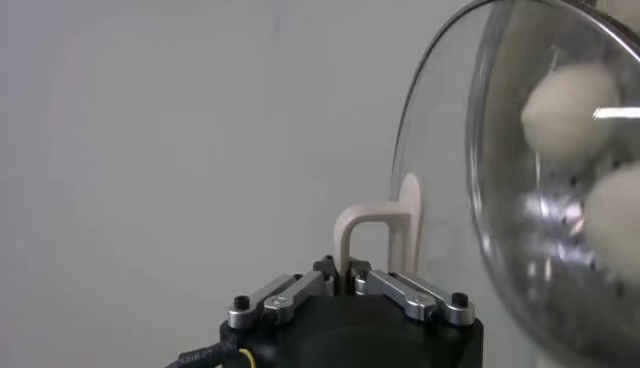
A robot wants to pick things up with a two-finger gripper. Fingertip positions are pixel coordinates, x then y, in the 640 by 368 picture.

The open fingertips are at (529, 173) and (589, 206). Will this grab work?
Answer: No

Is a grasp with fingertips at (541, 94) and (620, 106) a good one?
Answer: Yes

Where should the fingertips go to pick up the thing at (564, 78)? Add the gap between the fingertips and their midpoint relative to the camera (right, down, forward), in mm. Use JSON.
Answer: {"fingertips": [[557, 167], [571, 62]], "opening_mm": 90, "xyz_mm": [210, -61, 284]}

